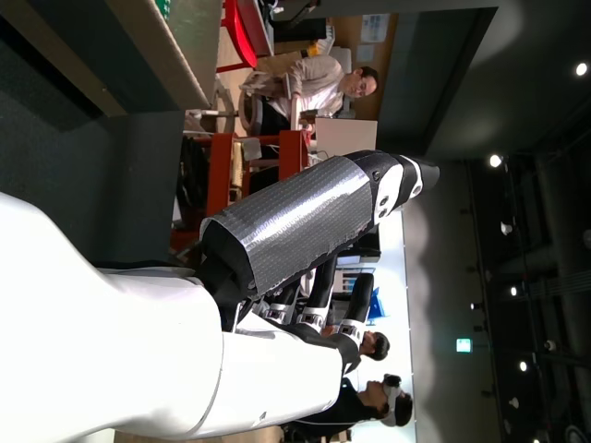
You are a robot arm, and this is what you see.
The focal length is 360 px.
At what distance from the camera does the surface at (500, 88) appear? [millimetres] 3912 millimetres
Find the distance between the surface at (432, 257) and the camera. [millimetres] 5167 millimetres
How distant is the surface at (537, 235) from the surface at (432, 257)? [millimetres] 1317 millimetres
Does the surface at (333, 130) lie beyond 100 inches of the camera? No
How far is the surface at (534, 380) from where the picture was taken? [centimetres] 446.8 centimetres
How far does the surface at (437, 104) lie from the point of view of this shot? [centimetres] 472.3 centimetres
